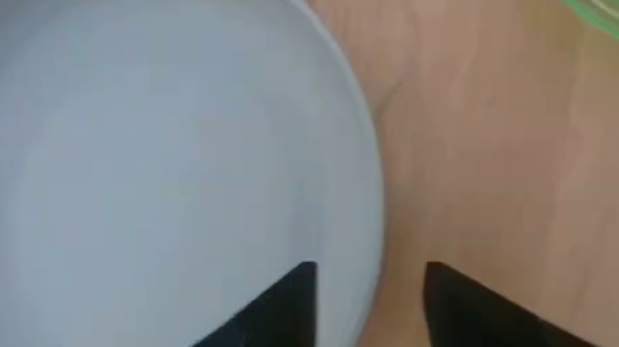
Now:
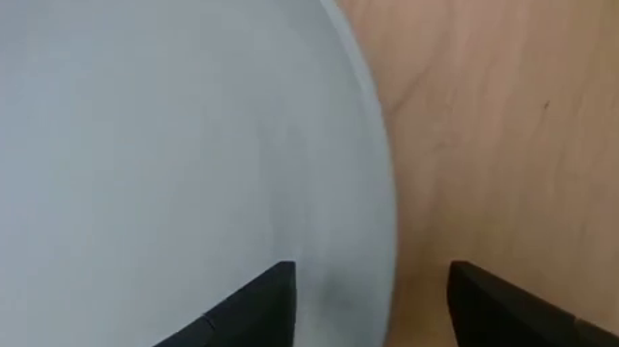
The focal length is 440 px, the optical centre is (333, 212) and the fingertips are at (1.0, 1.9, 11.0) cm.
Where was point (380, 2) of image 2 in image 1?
[365, 32]
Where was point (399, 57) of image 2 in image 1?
[381, 73]
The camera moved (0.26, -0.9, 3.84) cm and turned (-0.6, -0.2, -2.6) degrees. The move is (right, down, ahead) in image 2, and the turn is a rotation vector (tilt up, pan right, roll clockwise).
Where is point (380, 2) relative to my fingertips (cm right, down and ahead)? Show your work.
Same point in image 1: (365, 32)
Lens distortion: small
With the camera's turn undone = (365, 32) rotated by (0.6, 0.2, 2.6) degrees = (375, 28)
Shift in y = 28 - 2 = 26 px
Pixels from centre = 28 - 212 = -184 px
Depth = (focal length * move down - pixels from centre * move ahead) / shift = (440 * (-0.9) - (-184) * 3.84) / 26 = (-396 - (-706.56)) / 26 = 310.56 / 26 = 11.9 cm
Right of the camera = (x - centre x) * depth / focal length = (380 - 333) * 11.9 / 440 = 1.3 cm
Down from the camera = (y - centre y) * depth / focal length = (2 - 212) * 11.9 / 440 = -5.7 cm
From the fingertips = (right, down, depth) - fingertips = (1.3, -5.7, 11.9) - (1.0, 1.9, 11.0) = (0.3, -7.6, 0.9) cm
Is that point where the fingertips would close? no
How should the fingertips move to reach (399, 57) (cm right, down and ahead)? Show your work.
Same point in image 1: (381, 73)
Lens distortion: small
With the camera's turn undone = (381, 73) rotated by (0.6, 0.2, 2.6) degrees = (389, 70)
Shift in y = 70 - 57 = 13 px
Pixels from centre = 70 - 212 = -142 px
Depth = (focal length * move down - pixels from centre * move ahead) / shift = (440 * (-0.9) - (-142) * 3.84) / 13 = (-396 - (-545.28)) / 13 = 149.28 / 13 = 11.5 cm
Right of the camera = (x - centre x) * depth / focal length = (399 - 333) * 11.5 / 440 = 1.7 cm
Down from the camera = (y - centre y) * depth / focal length = (57 - 212) * 11.5 / 440 = -4.1 cm
From the fingertips = (right, down, depth) - fingertips = (1.7, -4.1, 11.5) - (1.0, 1.9, 11.0) = (0.7, -6.0, 0.5) cm
Is that point where the fingertips would close? no
